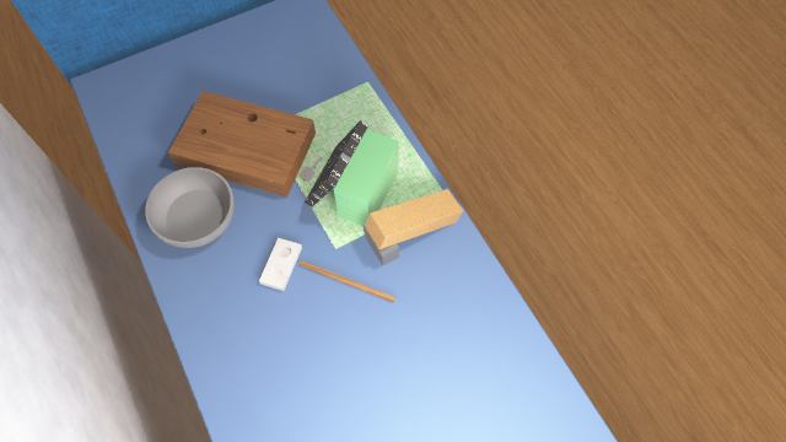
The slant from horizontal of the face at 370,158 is 0 degrees.
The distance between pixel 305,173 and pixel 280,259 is 17.3 centimeters.
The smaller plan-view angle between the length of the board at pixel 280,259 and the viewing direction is 18 degrees.
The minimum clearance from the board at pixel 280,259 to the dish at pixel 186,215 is 8.4 centimeters.
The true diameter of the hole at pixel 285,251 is 2.1 centimeters.
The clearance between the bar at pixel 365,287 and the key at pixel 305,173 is 15.4 centimeters.
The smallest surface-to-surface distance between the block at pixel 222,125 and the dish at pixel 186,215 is 0.9 centimeters.
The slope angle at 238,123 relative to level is 0 degrees.
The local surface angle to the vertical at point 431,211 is 70 degrees.
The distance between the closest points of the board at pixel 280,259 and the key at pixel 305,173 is 12.2 centimeters.
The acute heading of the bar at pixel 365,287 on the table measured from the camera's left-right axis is 23 degrees.
